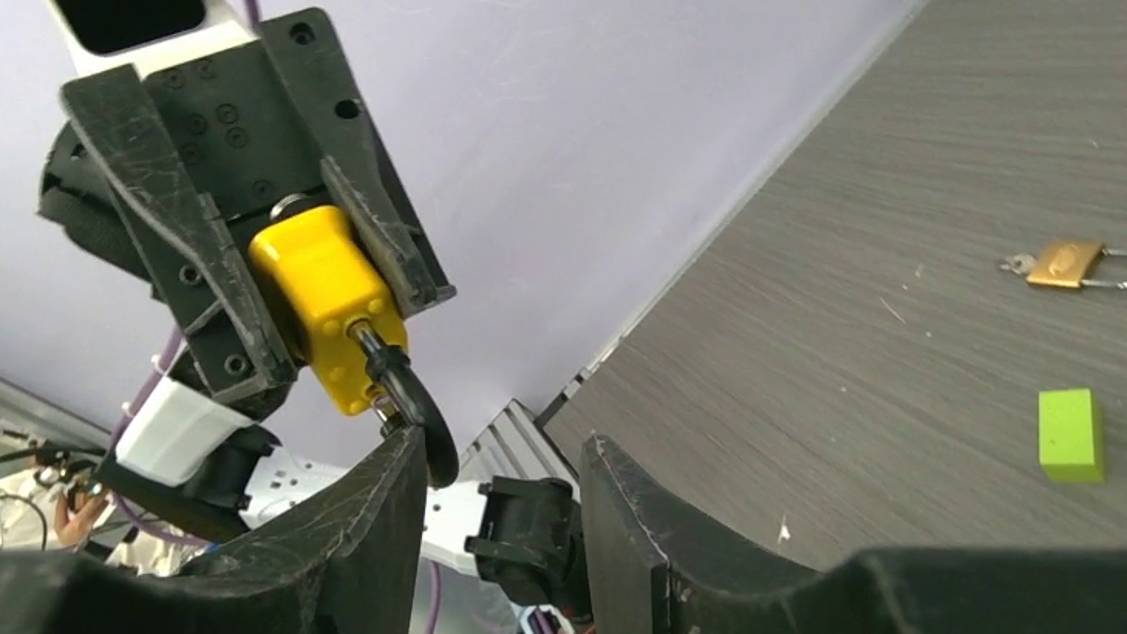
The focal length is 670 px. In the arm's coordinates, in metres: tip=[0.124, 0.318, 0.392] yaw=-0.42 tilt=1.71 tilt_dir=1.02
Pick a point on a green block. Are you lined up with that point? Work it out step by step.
Green block: at (1069, 409)
Where the gripper would land if lowered straight down: below the picture
Gap right in the picture ≈ 0.138 m
Gap up in the picture ≈ 0.184 m
Picture right, in the arm's axes = (cos(yaw), sin(yaw)) = (cos(-0.42), sin(-0.42)) = (0.913, -0.408)
Picture up, in the arm's axes = (-sin(yaw), cos(yaw)) = (0.408, 0.913)
Move = gap right · picture right + gap up · picture up = 0.138 · (0.913, -0.408) + 0.184 · (0.408, 0.913) = (0.201, 0.112) m
Goal = tip + move = (0.124, 0.318) + (0.201, 0.112) = (0.325, 0.430) m
Length of the move = √(0.201² + 0.112²) = 0.230 m
Lined up (within 0.02 m)? 0.230 ≥ 0.02, so no
